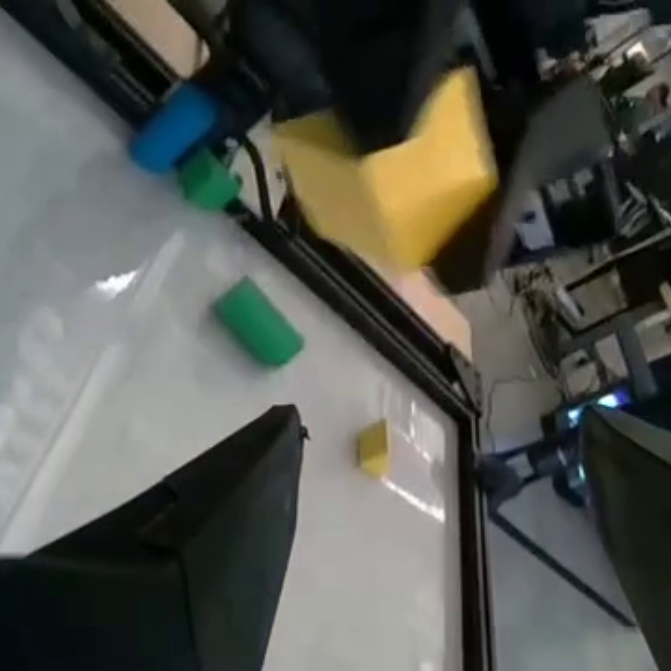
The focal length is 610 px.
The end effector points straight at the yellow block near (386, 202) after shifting 0.8 centimetres to the left and 3.8 centimetres up.
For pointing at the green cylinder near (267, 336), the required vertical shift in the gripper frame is down.
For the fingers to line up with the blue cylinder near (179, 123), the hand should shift 14.3 centimetres to the left.
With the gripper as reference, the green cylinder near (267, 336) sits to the left.
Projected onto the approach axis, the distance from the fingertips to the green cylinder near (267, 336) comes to 28.9 centimetres.
